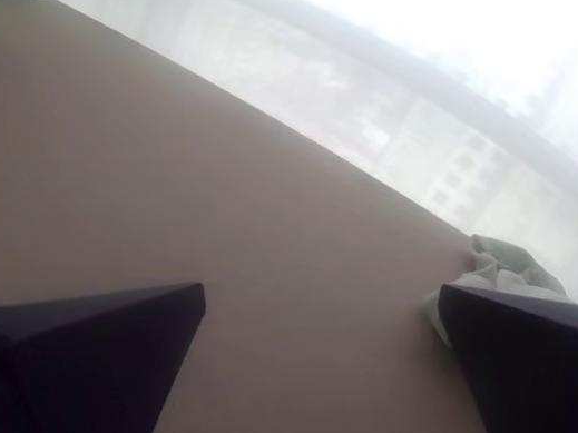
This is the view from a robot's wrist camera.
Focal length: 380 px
Give me the range from the camera to the spot at pixel (568,312).
A: 0.058 m B: 0.277 m C: 0.127 m D: 0.606 m
A
Please report the distance between the lens and the spot at pixel (549,247).
A: 0.299 m B: 0.612 m
B
If you measured from the camera, how much farther would the spot at pixel (285,69) be than the spot at pixel (216,333)?
A: 1.009 m B: 0.487 m
B
Tell me how far it is between the spot at pixel (285,69) and the spot at pixel (216,333).
A: 2.299 m B: 0.606 m C: 0.311 m D: 1.180 m
B
How far into the scene is the spot at pixel (348,121), counting from the camera?
A: 0.398 m B: 0.699 m
B
Compute the depth of the spot at pixel (576,206) in camera coordinates.
A: 0.566 m B: 0.332 m
A
